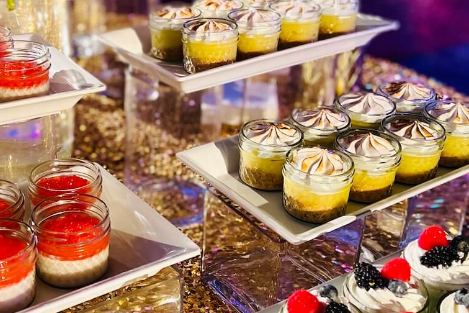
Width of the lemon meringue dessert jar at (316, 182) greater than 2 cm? Yes.
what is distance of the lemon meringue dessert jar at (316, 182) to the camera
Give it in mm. 848 mm.
